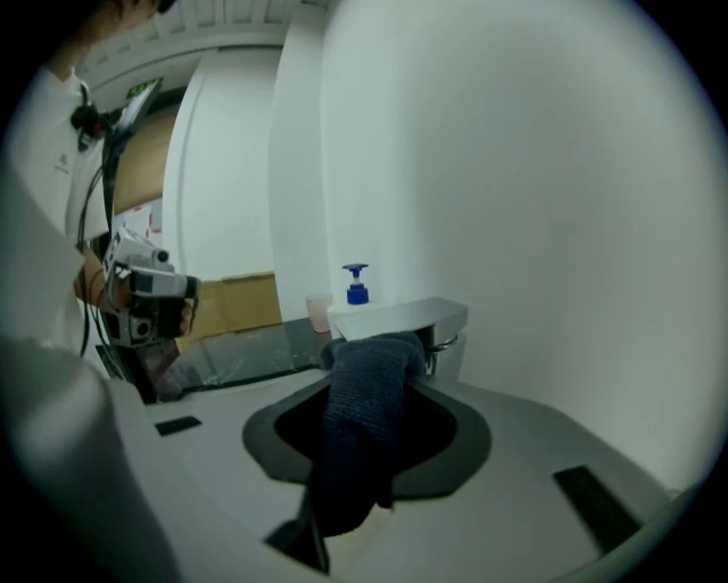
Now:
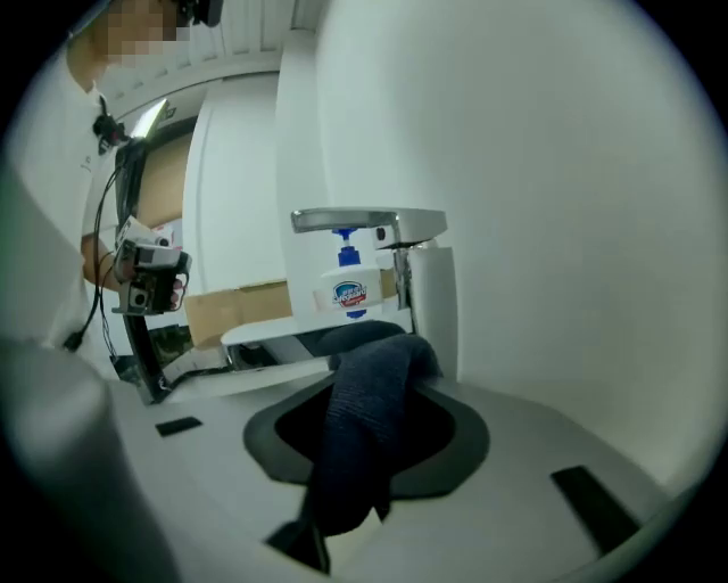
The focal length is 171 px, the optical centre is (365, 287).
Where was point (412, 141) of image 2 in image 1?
[440, 189]
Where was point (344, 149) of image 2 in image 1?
[350, 152]
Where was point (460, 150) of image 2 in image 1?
[491, 229]
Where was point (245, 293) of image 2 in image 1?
[228, 285]
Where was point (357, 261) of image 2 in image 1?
[368, 300]
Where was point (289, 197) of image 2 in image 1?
[282, 191]
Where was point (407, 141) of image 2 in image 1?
[434, 186]
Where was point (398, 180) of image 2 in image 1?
[415, 220]
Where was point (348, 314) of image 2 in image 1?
hidden
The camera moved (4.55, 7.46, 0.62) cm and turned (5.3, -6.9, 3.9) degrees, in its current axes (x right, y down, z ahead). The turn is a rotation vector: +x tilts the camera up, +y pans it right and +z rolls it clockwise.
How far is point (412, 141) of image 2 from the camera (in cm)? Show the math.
Same point in image 1: (440, 189)
Lens distortion: too large to triangulate
Estimated depth ≈ 17.2 cm
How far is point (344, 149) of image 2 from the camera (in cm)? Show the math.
Same point in image 1: (350, 152)
Lens distortion: too large to triangulate
Estimated depth ≈ 39.7 cm
